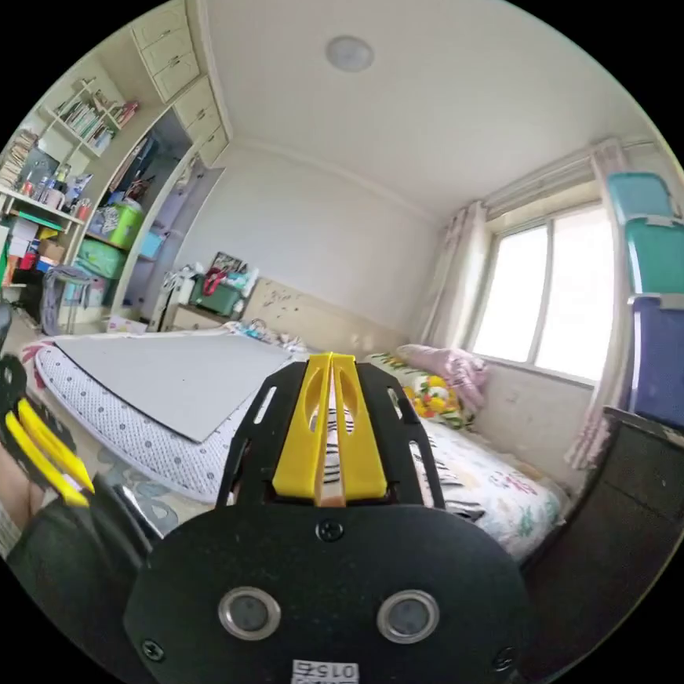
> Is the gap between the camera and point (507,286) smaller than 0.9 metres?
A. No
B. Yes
A
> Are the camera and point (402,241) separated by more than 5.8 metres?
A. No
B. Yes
A
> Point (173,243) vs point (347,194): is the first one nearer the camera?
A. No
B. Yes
B
